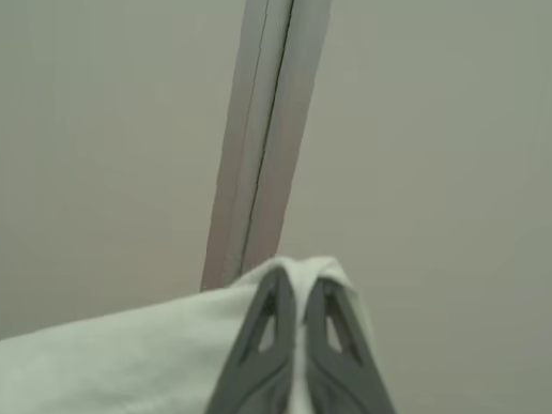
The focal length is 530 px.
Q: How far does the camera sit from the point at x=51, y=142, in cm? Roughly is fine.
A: 54 cm
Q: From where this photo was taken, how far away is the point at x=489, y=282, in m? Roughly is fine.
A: 0.48 m
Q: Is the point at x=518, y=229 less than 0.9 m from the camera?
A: Yes
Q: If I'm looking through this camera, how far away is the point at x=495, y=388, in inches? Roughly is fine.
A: 20 in
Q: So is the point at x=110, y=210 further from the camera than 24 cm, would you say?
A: Yes
